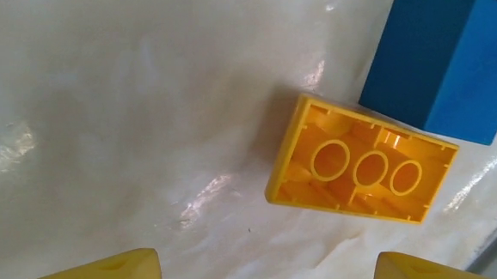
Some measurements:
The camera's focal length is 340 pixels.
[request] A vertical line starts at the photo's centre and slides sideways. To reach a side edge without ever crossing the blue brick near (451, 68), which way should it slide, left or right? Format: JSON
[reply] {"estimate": "left"}
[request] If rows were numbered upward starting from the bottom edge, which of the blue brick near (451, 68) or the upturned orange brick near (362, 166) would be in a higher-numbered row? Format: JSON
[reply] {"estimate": "the blue brick"}
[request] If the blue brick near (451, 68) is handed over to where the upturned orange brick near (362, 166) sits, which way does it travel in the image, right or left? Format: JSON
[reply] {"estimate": "left"}
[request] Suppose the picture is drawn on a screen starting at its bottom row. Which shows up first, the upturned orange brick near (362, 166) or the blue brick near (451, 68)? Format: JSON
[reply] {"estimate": "the upturned orange brick"}
